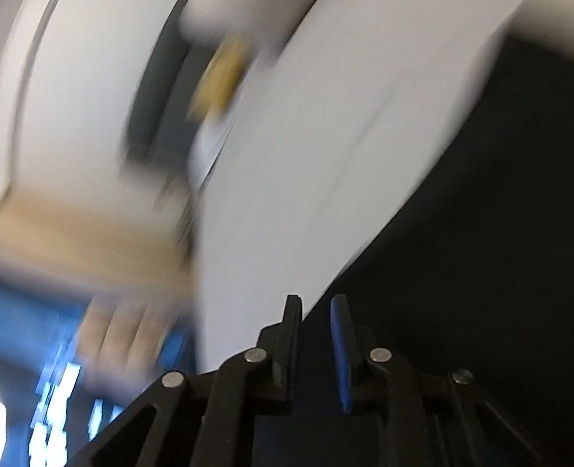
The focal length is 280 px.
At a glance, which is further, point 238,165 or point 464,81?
point 238,165

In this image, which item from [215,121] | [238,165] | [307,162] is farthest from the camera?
[215,121]

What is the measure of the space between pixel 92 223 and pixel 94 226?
0.031 m

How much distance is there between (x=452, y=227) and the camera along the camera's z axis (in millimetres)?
141

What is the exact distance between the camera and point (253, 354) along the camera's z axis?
0.079 m

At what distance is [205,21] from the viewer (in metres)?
0.655

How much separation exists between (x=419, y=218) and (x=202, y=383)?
15.9cm

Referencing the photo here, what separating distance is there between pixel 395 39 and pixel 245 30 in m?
0.653

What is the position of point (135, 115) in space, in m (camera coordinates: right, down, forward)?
(-1.057, -0.793, 1.532)

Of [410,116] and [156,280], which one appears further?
[156,280]

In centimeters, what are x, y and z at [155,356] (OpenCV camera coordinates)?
(-64.8, 59.1, 111.7)

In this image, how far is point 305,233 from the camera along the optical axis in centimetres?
29.6

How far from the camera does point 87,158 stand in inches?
63.81

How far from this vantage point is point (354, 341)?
0.084 metres

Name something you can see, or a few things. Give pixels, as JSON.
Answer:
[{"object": "pants", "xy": [512, 257]}]

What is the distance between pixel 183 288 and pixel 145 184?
0.843 m

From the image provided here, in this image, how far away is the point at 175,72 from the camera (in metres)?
1.463

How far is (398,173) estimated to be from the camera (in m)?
0.194
